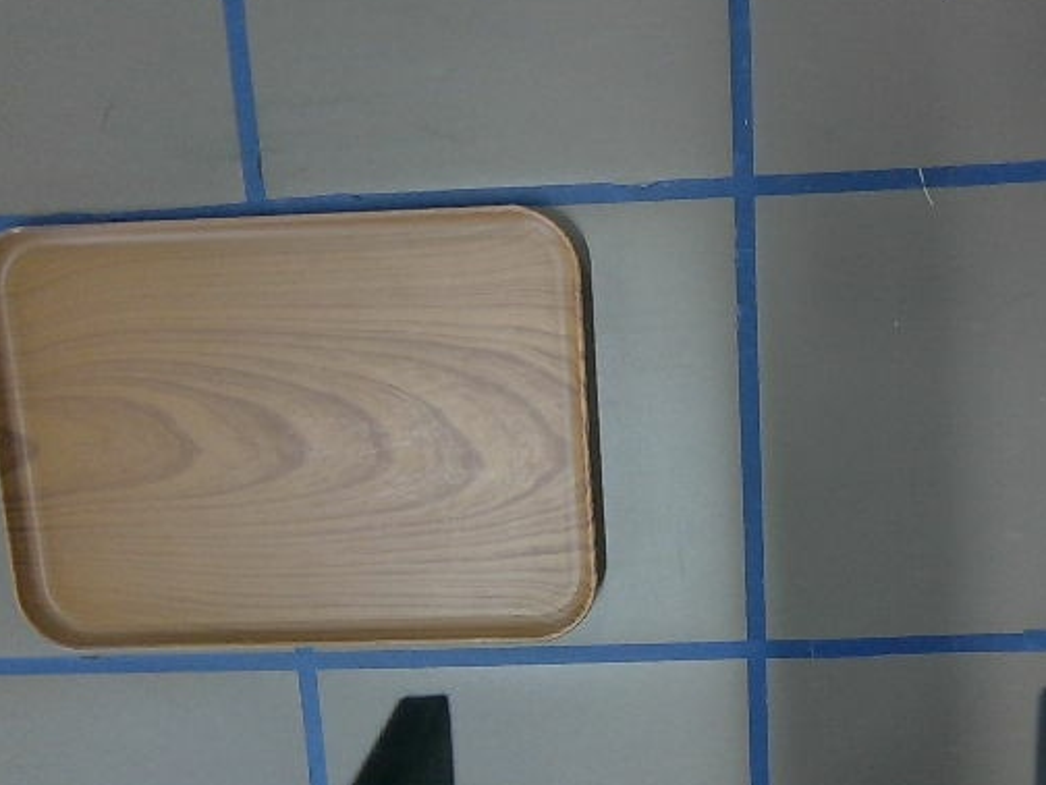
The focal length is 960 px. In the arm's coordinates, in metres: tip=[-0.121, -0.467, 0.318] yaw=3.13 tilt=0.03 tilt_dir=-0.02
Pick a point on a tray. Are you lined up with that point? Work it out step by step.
Tray: at (287, 428)
Spot straight below the gripper: (715, 410)
Error right in the picture ≈ -0.221 m
Error up in the picture ≈ -0.006 m
Picture right, in the arm's axes = (cos(yaw), sin(yaw)) = (cos(3.13), sin(3.13)) = (-1.000, 0.012)
Picture up, in the arm's axes = (-sin(yaw), cos(yaw)) = (-0.012, -1.000)
Move = error right · picture right + error up · picture up = -0.221 · (-1.000, 0.012) + (-0.006) · (-0.012, -1.000) = (0.221, 0.003) m
New position = tip + move = (-0.121, -0.467) + (0.221, 0.003) = (0.100, -0.464) m
Distance to move = √(0.221² + 0.003²) = 0.221 m
Lined up (within 0.02 m)? 0.221 ≥ 0.02, so no
